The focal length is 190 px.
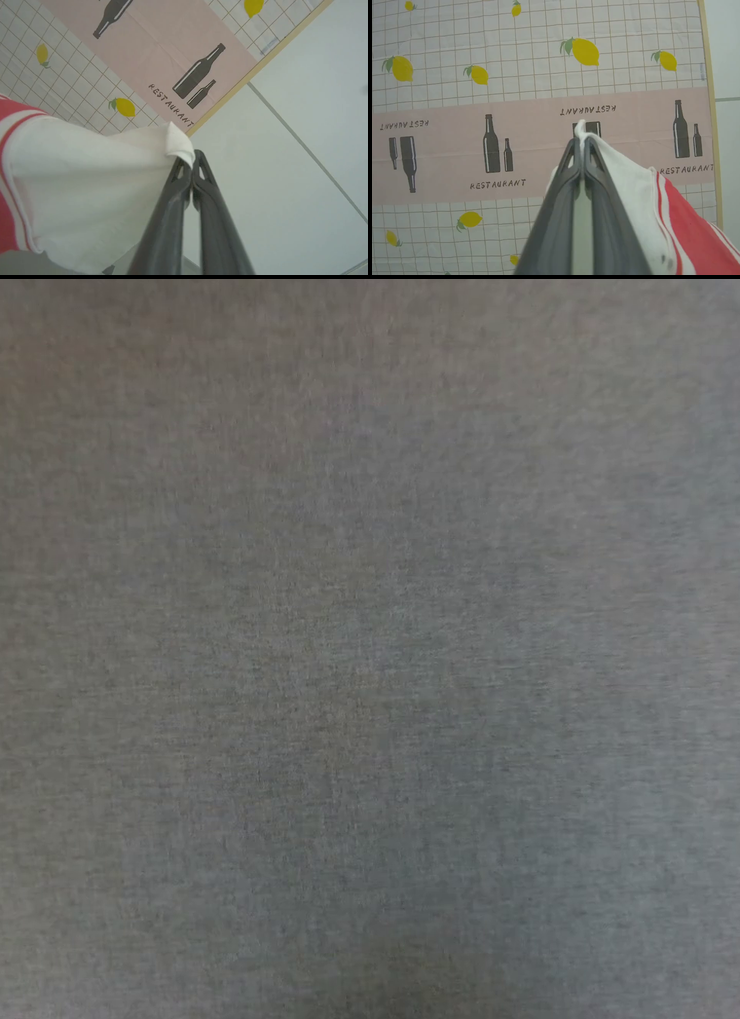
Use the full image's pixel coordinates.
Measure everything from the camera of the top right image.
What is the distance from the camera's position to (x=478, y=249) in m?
0.62

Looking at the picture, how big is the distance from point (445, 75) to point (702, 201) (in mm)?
902

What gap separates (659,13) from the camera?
542mm

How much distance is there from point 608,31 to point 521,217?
64.5cm

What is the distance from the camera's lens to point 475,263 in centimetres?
61.8

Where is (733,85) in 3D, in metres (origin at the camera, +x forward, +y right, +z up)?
(0.562, 0.606, 0.179)

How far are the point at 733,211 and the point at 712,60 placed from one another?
0.52 metres

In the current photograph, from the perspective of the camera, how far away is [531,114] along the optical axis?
0.59m

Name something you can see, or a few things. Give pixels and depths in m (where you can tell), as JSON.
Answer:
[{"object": "garment", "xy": [637, 195]}, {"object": "table", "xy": [708, 114], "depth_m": 0.537}, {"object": "cloth", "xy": [522, 84], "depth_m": 0.590}]

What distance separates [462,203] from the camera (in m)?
0.62

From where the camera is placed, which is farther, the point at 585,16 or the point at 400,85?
the point at 400,85

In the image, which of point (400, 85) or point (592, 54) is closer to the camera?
point (592, 54)

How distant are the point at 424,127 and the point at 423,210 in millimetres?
265

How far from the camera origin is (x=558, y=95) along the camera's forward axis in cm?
58.1

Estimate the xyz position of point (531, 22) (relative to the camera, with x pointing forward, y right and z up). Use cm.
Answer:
(58.1, -7.7, 36.1)

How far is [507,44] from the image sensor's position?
0.59 meters

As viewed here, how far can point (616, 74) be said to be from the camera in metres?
0.56
